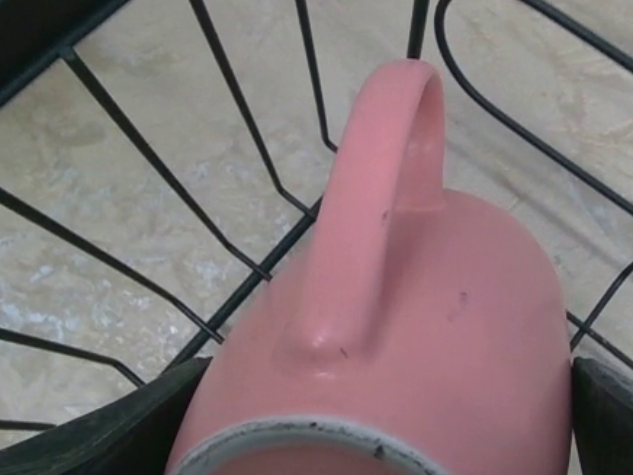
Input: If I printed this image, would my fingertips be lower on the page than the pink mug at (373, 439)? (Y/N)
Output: N.
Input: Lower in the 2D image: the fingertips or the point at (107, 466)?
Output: The point at (107, 466).
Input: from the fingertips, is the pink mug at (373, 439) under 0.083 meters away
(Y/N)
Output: Y.
